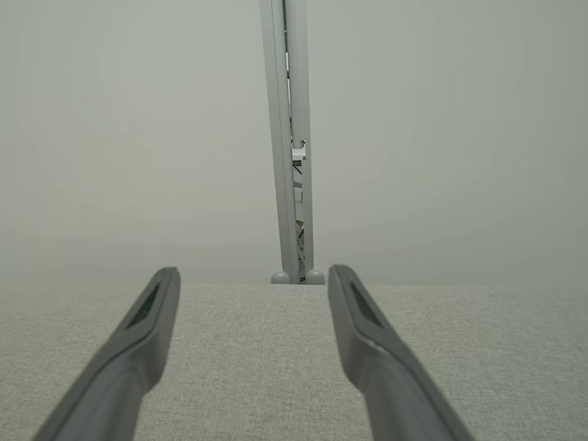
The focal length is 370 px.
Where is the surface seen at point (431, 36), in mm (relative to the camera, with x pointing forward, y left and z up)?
(598, -214, 290)

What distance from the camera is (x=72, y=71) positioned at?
0.63 metres

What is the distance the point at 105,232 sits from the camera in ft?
2.45

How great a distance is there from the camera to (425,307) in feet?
1.34

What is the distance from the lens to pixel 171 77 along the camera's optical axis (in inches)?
24.88

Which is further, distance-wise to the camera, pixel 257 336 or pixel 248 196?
pixel 248 196

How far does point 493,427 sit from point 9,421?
35.0 centimetres

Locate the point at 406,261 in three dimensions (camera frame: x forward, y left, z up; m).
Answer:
(0.748, -0.214, -0.079)

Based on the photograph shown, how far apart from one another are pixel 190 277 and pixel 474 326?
0.56m

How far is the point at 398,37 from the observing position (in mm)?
602

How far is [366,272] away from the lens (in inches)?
29.95

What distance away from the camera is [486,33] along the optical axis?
23.32 inches

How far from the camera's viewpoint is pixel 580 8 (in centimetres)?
57.2

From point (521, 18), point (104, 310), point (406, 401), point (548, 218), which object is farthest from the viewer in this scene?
point (548, 218)

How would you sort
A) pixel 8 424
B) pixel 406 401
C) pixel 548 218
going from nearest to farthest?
pixel 406 401 → pixel 8 424 → pixel 548 218

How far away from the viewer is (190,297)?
17.26 inches

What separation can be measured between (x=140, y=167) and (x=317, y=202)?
356 millimetres

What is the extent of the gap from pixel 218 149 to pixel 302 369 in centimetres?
47.4

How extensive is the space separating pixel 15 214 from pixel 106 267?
0.24m

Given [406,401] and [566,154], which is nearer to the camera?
[406,401]

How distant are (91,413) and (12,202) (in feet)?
2.93

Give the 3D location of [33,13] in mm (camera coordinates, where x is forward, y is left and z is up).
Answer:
(592, 470, 375)
